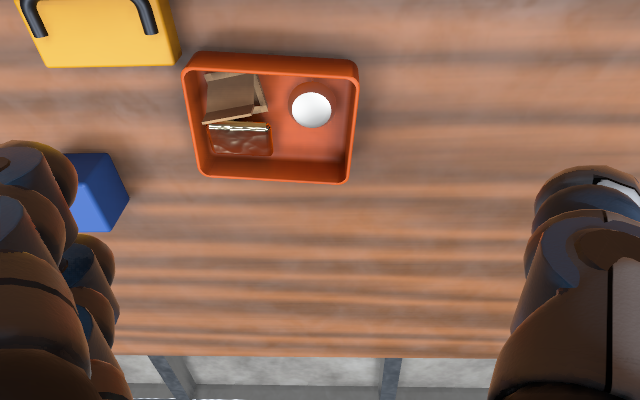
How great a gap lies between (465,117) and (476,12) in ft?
0.279

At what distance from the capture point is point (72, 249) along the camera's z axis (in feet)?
0.361

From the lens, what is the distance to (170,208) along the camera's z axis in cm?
42.7

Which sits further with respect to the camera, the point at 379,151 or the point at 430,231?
the point at 430,231

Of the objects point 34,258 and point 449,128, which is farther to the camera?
point 449,128

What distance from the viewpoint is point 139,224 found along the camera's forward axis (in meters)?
0.445

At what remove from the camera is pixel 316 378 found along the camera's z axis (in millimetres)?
2504

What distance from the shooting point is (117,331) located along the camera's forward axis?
59.4 cm

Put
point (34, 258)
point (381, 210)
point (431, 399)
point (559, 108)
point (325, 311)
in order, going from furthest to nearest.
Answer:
point (431, 399)
point (325, 311)
point (381, 210)
point (559, 108)
point (34, 258)

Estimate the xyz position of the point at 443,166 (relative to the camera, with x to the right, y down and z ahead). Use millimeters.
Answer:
(115, -31, 379)

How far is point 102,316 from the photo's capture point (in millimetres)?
99

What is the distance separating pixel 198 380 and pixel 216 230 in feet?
8.178

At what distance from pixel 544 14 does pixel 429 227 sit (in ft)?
0.721

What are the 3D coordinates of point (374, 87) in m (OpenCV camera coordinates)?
(0.044, -0.091, 0.330)

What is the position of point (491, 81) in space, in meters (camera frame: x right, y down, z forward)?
(0.136, -0.094, 0.323)

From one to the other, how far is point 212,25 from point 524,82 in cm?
24.6

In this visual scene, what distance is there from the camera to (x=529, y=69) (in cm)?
31.6

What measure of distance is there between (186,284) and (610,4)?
1.638 feet

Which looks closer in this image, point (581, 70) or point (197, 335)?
point (581, 70)

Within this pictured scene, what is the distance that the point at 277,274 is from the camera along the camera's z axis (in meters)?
0.493

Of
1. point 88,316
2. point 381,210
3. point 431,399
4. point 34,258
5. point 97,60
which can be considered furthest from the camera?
point 431,399

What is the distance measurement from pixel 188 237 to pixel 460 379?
2.457 meters

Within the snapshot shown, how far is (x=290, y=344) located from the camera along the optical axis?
60.1 cm
